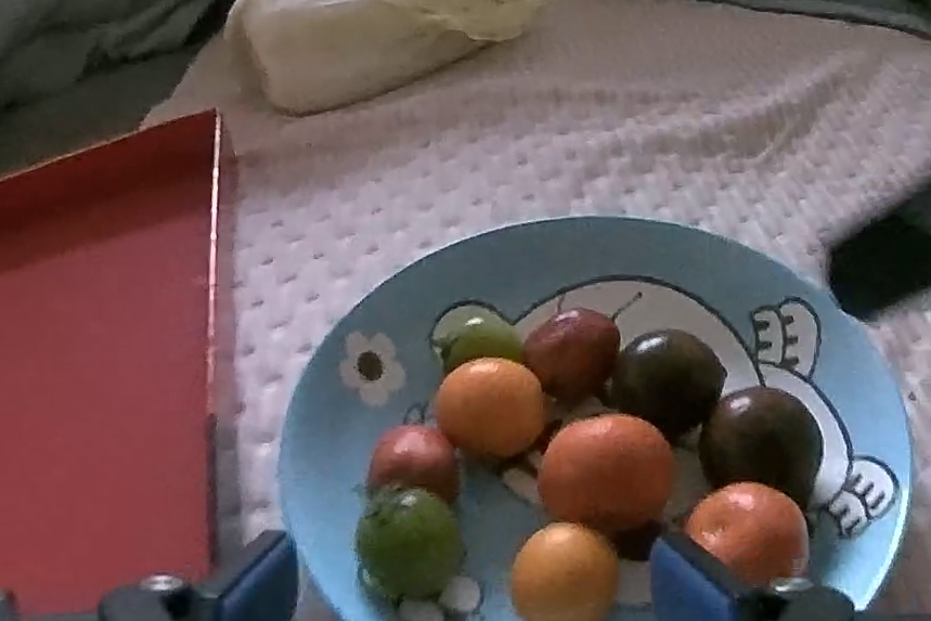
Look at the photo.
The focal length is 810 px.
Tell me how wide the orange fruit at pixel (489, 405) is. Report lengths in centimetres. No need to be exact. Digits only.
4
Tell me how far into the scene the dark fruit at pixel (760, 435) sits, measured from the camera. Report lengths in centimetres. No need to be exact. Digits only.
23
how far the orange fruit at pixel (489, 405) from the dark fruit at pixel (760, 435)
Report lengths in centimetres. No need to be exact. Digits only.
9
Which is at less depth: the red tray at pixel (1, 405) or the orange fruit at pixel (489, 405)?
orange fruit
